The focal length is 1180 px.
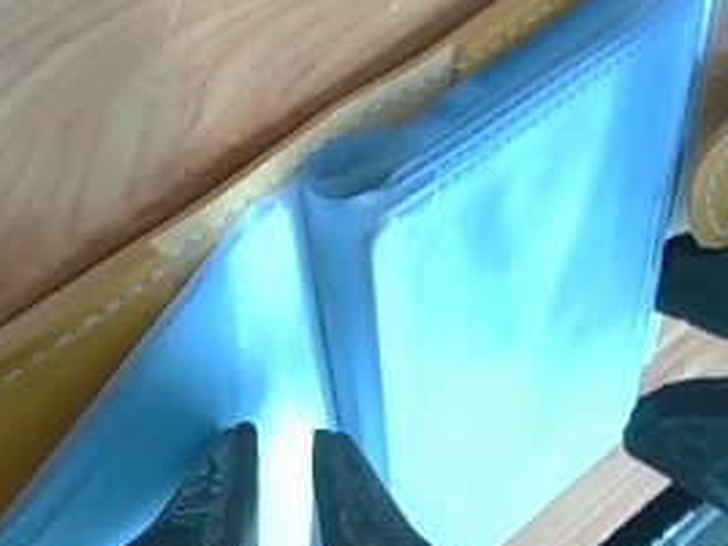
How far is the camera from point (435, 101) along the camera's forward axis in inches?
5.50

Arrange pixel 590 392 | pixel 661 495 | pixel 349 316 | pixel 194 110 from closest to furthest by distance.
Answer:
1. pixel 194 110
2. pixel 349 316
3. pixel 590 392
4. pixel 661 495

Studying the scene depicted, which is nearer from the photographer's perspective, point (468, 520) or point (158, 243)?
point (158, 243)

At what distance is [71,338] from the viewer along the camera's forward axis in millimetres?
118

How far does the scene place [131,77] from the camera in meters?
0.110

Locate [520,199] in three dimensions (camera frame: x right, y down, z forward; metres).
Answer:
(0.019, -0.009, 0.150)

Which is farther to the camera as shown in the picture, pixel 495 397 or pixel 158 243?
pixel 495 397

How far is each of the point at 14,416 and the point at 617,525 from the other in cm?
22.6

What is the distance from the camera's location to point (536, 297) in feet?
0.543

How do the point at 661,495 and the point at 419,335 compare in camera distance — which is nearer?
the point at 419,335

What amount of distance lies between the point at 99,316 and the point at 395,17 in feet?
0.158

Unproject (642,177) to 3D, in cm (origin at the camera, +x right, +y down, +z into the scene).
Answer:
(4.0, -1.4, 17.4)

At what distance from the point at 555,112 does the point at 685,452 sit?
0.054 m

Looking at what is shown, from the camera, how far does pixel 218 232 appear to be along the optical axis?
127mm

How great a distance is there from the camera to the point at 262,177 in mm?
128

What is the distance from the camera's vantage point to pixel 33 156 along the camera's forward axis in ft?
0.350

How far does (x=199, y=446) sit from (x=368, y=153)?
0.040 meters

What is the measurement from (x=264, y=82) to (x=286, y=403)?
0.044 meters

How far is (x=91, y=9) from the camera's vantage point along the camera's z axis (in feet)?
0.339

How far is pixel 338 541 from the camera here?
0.104m

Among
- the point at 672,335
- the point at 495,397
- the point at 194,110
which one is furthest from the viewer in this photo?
the point at 672,335

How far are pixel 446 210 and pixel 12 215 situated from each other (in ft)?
0.170

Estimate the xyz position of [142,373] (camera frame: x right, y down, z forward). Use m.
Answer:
(-0.024, 0.011, 0.125)
